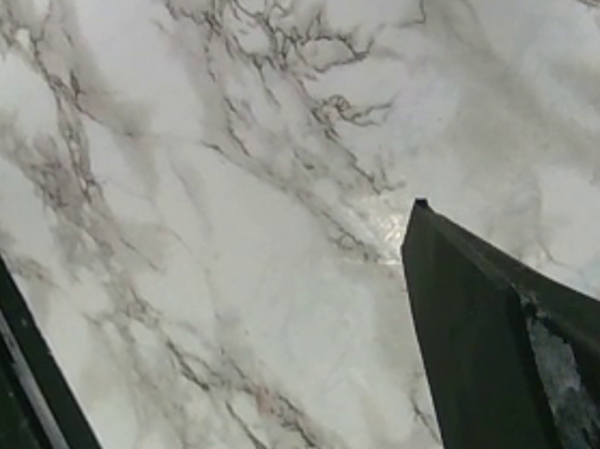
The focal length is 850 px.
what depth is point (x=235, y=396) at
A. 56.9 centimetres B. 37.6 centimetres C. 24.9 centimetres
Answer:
B
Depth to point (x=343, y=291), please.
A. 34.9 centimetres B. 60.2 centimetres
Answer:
A
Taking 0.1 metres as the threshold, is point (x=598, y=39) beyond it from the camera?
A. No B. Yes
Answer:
B
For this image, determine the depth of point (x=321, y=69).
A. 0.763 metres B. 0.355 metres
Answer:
B
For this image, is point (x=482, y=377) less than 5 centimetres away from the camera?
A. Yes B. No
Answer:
B
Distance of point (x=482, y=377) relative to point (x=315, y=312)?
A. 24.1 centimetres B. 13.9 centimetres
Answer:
A
